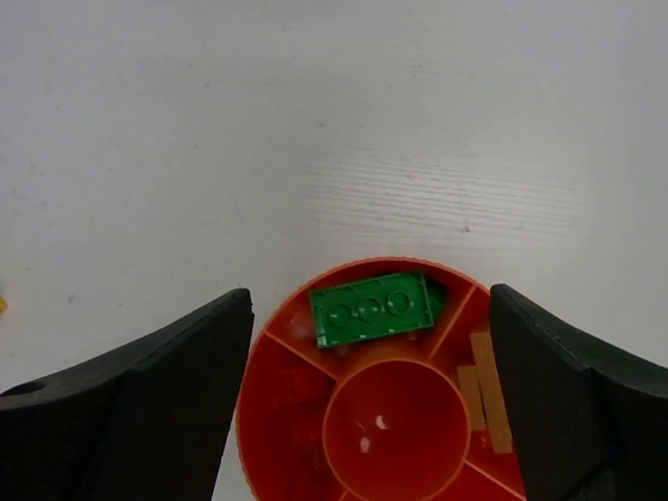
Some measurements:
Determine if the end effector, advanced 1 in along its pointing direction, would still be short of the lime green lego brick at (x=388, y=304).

yes

